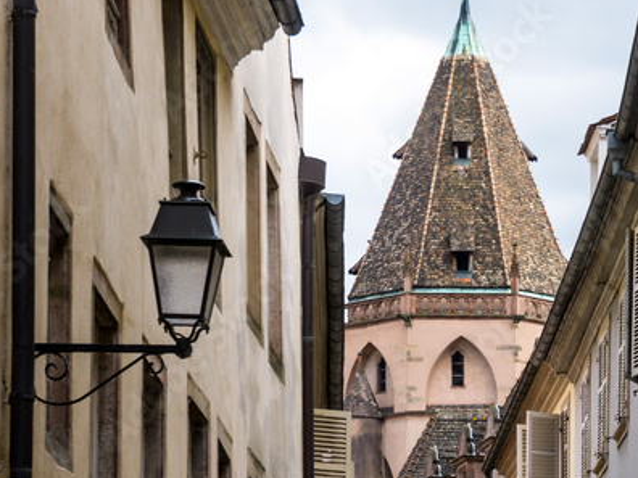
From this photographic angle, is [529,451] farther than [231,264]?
Yes

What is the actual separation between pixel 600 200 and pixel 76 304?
1394cm

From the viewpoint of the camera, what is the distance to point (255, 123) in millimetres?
21754

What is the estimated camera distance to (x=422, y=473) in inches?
3032

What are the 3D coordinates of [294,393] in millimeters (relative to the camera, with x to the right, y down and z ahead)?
(-269, 1661, 25705)

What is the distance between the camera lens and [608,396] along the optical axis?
28.1 m

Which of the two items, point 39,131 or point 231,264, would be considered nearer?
point 39,131

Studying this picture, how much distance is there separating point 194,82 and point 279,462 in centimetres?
692

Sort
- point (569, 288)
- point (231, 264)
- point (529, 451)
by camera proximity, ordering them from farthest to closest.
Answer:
point (529, 451) > point (569, 288) > point (231, 264)

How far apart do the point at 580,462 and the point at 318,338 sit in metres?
4.15

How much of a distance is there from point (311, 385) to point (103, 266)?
13910mm

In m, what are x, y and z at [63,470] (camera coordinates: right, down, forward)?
(-1.26, 1.14, 11.78)

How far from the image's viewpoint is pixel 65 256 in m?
12.2

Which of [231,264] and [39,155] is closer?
[39,155]

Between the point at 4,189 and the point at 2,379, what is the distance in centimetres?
84

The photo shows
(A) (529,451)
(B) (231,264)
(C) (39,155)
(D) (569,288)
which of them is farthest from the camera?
(A) (529,451)

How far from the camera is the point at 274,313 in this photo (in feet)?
76.0

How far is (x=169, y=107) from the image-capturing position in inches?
662

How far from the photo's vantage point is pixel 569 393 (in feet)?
113

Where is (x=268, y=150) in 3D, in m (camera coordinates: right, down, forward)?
(-0.49, -0.85, 23.04)

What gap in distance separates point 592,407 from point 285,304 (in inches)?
275

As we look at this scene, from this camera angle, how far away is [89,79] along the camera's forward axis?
12890 millimetres

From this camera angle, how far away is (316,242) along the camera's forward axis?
2930cm
